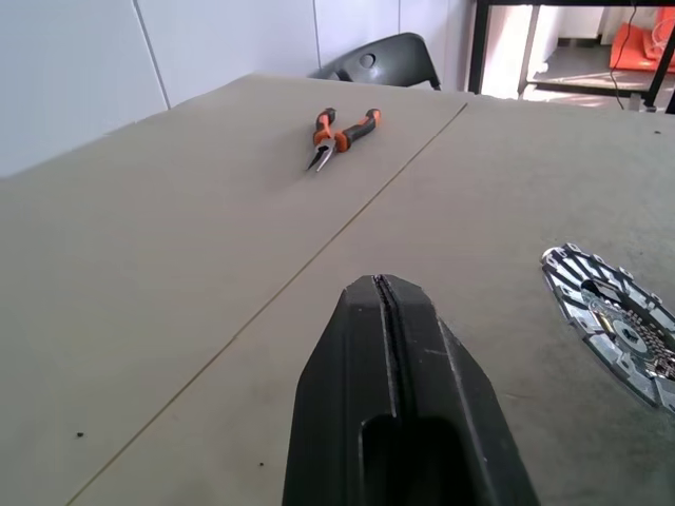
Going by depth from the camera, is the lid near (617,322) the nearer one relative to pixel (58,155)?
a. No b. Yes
b.

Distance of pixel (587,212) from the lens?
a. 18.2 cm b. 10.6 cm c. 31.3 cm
c.

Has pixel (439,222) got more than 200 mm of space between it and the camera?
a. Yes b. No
a.

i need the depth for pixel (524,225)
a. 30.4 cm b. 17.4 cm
a.

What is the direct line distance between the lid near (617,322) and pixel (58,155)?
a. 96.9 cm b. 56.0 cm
b.

